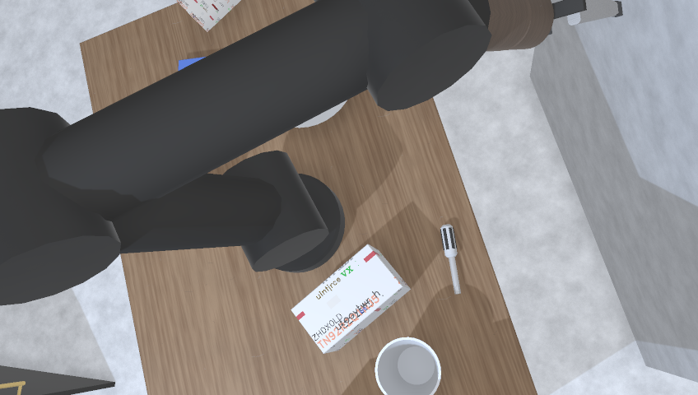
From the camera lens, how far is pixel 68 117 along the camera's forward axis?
211.4cm

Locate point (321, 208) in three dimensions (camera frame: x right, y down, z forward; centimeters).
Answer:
(-3.7, 1.5, 82.1)

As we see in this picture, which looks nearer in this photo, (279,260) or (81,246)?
(81,246)

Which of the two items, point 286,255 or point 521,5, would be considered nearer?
point 521,5

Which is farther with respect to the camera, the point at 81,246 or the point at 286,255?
the point at 286,255

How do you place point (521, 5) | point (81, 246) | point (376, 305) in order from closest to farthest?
point (81, 246) < point (521, 5) < point (376, 305)

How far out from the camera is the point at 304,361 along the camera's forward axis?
82.2cm

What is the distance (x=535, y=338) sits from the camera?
5.380ft

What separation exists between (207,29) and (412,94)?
0.557 m

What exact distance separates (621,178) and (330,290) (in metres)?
0.754

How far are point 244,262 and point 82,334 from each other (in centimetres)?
133.2

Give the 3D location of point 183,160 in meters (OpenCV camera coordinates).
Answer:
(-0.123, -0.027, 0.447)

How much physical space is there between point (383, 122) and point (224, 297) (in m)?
0.338

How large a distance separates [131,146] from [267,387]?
494 mm

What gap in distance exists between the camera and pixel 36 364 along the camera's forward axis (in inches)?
77.15

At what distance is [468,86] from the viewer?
181.5 cm

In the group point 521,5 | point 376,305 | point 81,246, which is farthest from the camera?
point 376,305

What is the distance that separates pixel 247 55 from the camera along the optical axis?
1.464ft

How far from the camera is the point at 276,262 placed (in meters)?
0.748

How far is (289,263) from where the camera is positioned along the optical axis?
816mm

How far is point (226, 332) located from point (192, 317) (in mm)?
59

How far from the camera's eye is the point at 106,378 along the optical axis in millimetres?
1896

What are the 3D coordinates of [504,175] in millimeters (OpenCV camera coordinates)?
(449, -63, 1741)
